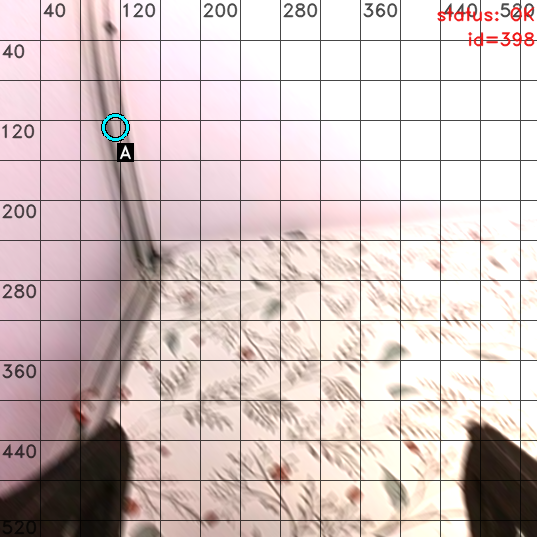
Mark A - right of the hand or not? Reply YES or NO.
NO
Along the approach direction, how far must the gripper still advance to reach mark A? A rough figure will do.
Something like 37 cm.
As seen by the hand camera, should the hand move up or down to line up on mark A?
Up, as the camera sees it.
